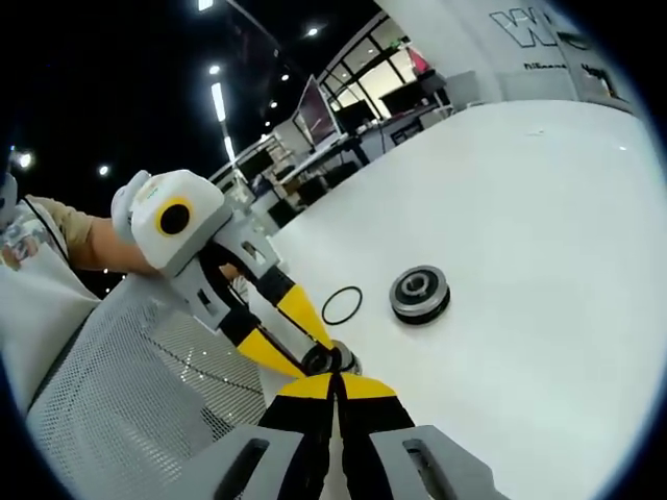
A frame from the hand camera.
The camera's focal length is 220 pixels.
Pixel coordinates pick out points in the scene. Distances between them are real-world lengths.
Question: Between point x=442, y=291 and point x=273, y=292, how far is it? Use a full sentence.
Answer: The distance from point x=273, y=292 to point x=442, y=291 is 11.1 cm.

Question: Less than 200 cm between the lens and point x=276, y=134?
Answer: Nope.

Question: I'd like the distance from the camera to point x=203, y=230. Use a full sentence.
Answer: The estimated depth of point x=203, y=230 from the camera is 14.2 cm.

